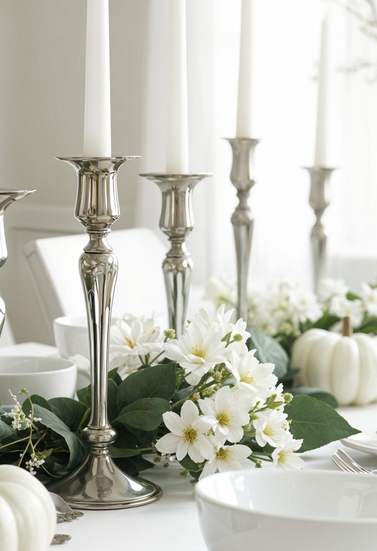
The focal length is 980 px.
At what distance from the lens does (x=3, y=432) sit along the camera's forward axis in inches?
32.4

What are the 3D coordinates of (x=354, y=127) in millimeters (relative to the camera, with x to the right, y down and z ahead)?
(525, -470, 3088)

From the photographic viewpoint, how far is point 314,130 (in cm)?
311

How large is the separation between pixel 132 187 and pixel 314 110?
69 cm

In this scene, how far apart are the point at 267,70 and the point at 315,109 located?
20 centimetres

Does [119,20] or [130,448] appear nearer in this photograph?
[130,448]

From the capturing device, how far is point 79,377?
1179 millimetres

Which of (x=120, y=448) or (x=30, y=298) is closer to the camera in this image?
(x=120, y=448)

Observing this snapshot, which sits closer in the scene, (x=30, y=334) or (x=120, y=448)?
(x=120, y=448)

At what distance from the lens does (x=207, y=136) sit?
10.5 feet

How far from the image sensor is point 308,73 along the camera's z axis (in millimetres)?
3125

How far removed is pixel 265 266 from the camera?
3.18 metres

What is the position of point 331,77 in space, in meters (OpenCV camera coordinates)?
(0.45, -0.63, 3.08)

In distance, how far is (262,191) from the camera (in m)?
3.17

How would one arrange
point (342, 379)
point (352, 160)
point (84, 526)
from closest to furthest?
point (84, 526) < point (342, 379) < point (352, 160)

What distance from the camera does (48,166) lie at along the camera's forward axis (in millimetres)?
3570

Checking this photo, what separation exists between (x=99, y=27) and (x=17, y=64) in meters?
2.90

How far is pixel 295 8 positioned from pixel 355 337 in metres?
2.04

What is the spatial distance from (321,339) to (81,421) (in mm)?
494

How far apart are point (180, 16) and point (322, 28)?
26.3 inches

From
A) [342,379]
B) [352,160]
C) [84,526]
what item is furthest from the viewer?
[352,160]

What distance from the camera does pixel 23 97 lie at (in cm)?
361

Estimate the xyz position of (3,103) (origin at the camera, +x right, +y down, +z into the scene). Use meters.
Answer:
(-0.68, -0.64, 3.58)
